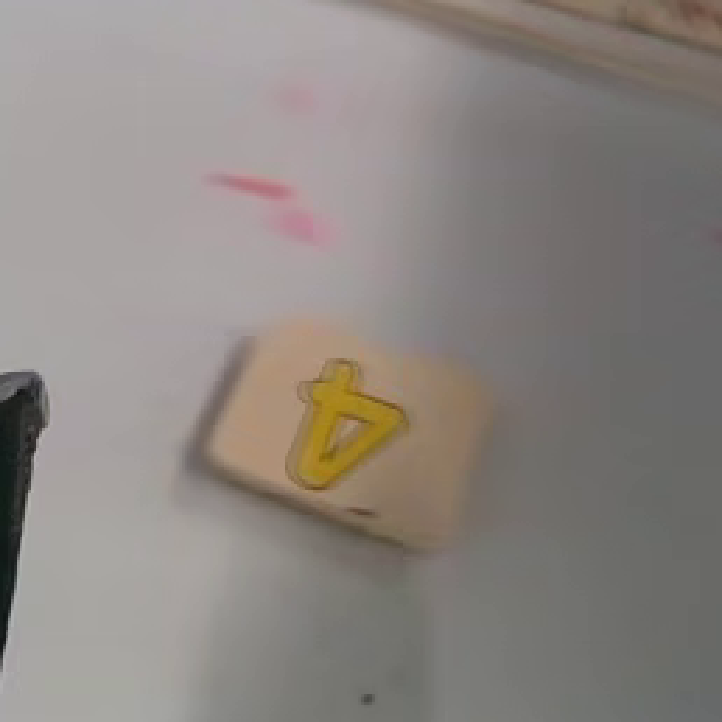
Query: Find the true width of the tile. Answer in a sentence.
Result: A grasp on the tile requires a jaw opening of about 37 millimetres.
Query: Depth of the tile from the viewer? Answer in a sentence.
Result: In this image, the depth of the tile is roughly 159 millimetres.
